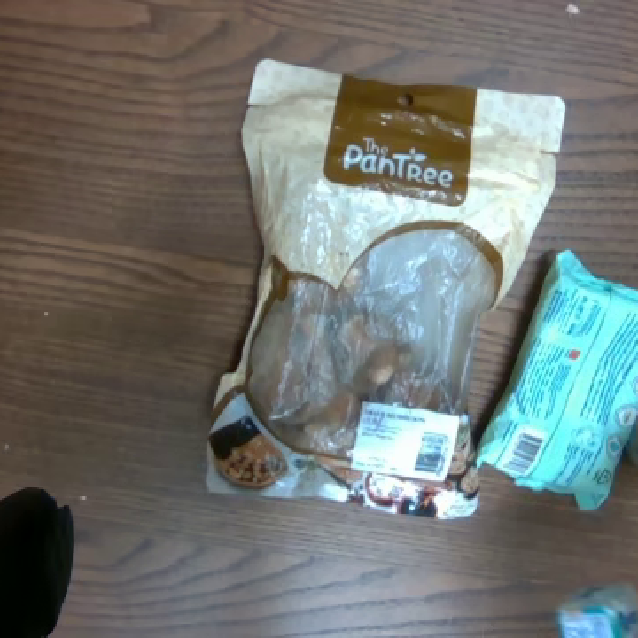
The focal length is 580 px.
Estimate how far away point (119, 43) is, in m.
0.29
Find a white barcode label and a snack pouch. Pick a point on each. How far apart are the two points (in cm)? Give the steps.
White barcode label: at (406, 436), depth ≈ 28.4 cm
Snack pouch: at (605, 328), depth ≈ 29.0 cm
Gap in the image plane ≈ 11.4 cm
Depth gap = 29.0 − 28.4 = 0.6 cm
Straight-line distance = √(gap in the image plane² + depth gap²) = √(11.4² + 0.6²) = 11.4 cm
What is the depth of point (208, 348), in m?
0.31
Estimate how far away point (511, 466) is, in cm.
30.5
